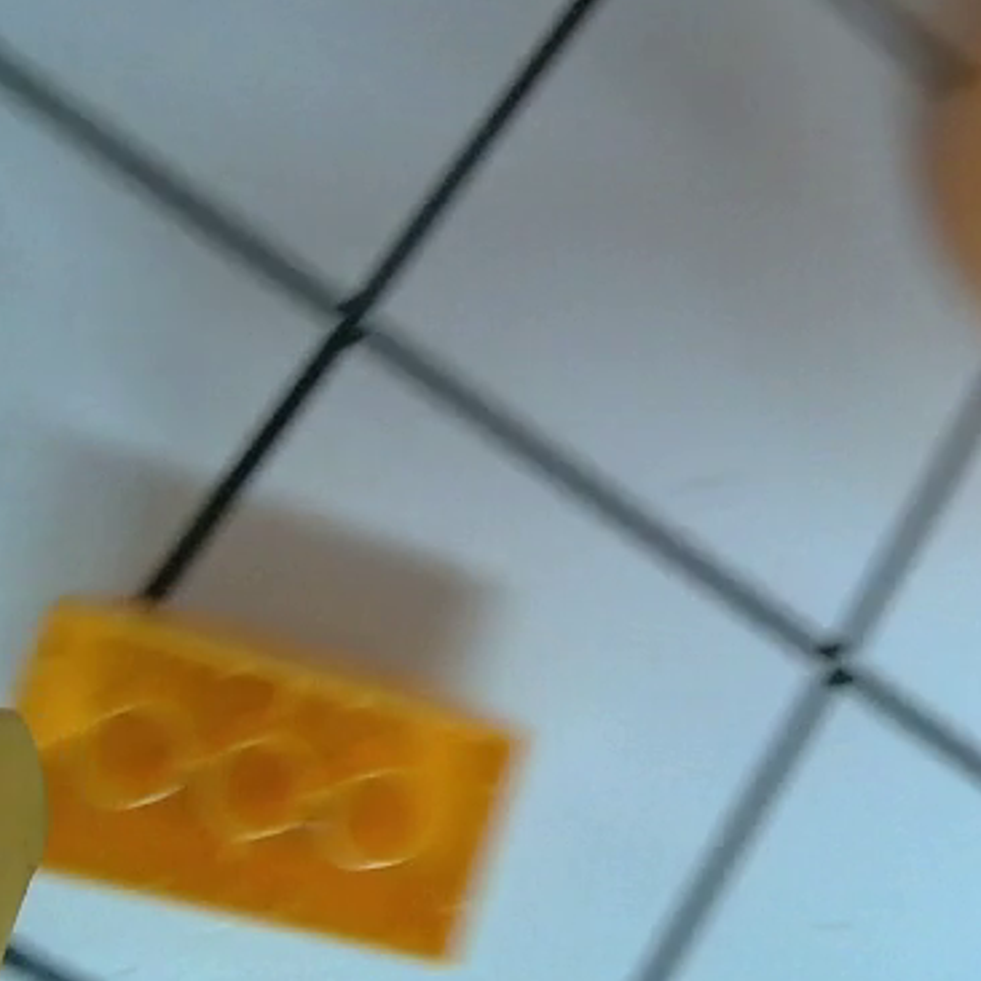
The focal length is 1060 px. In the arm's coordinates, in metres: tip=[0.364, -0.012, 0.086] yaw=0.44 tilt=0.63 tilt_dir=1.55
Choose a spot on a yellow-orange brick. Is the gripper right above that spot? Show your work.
Yellow-orange brick: pixel (266, 805)
Spot straight below the gripper: (413, 647)
Gap right in the image ≈ -0.022 m
Gap up in the image ≈ -0.016 m
Image right, in the arm's axes = (cos(yaw), sin(yaw)) = (cos(0.44), sin(0.44)) = (0.905, 0.426)
Image up, in the arm's axes = (-sin(yaw), cos(yaw)) = (-0.426, 0.905)
Move = gap right × image right + gap up × image up = -0.022 × (0.905, 0.426) + (-0.016) × (-0.426, 0.905) = (-0.013, -0.024) m
New position = tip + move = (0.364, -0.012) + (-0.013, -0.024) = (0.351, -0.036) m
Distance to move = √((-0.013)² + (-0.024)²) = 0.027 m
Lined up (within 0.02 m)? 0.027 ≥ 0.02, so no
